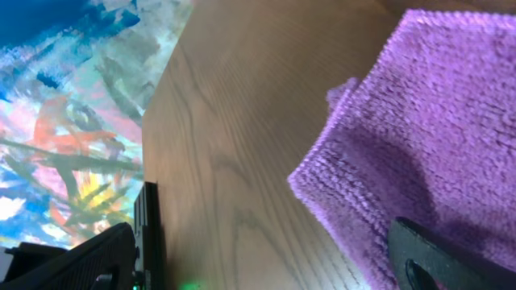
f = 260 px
(1) lateral offset of the lilac cloth @ (411, 157) from the gripper fingers (m)? No need to be exact. Count right as positive.
Solution: +0.06
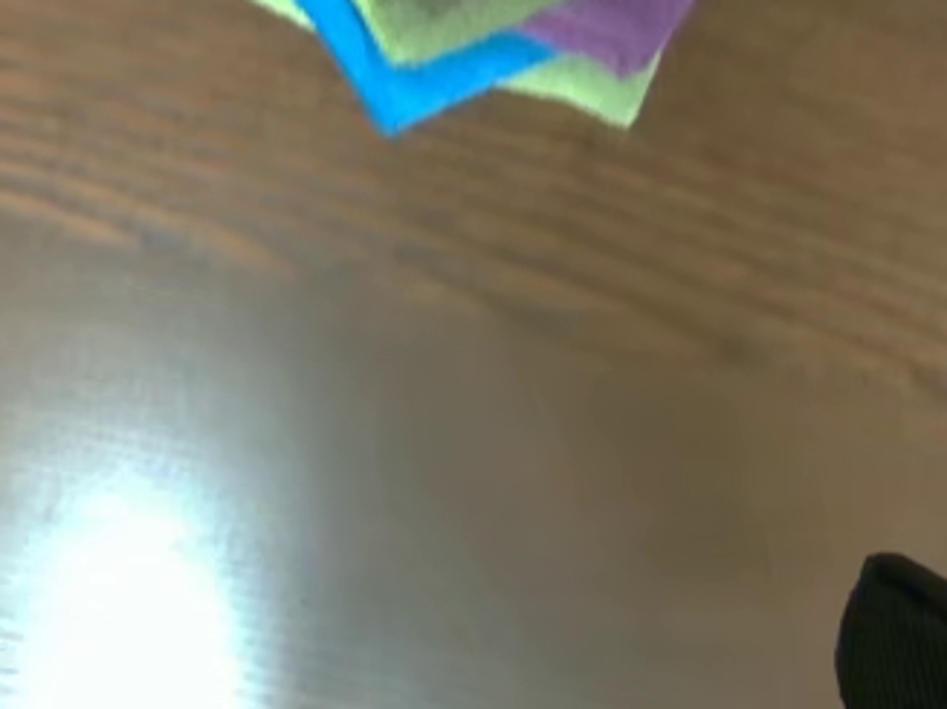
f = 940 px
(2) lateral offset of the lilac cloth @ (615, 21) from the gripper fingers (m)? No need to be exact. Count right as positive.
Solution: +0.06
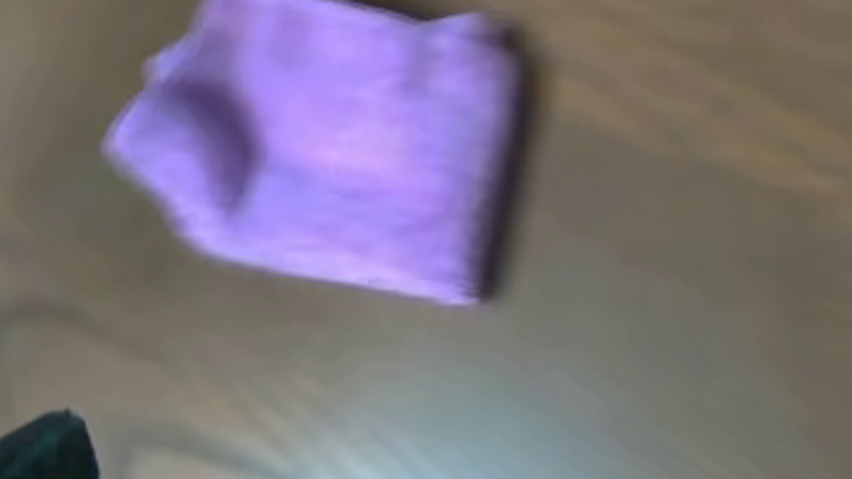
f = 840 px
(3) lateral offset of the lilac cloth @ (312, 135) from the gripper fingers (m)? No need to be exact. Count right as positive.
Solution: -0.07
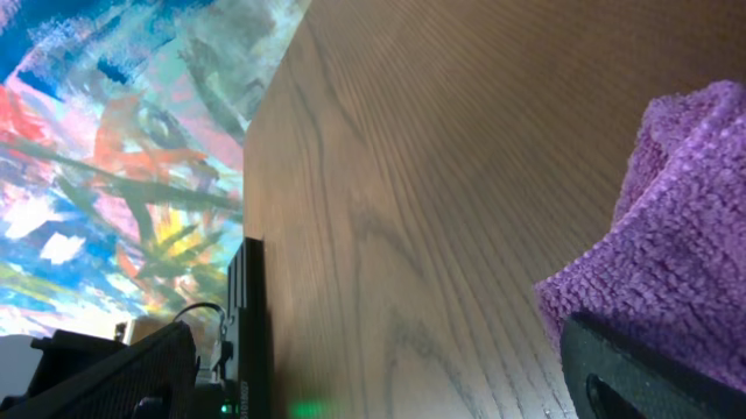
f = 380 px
(4) lateral offset of the lilac cloth @ (656, 279) from the gripper fingers (m)? No need to be exact. Use signs: + is right.
Solution: +0.07
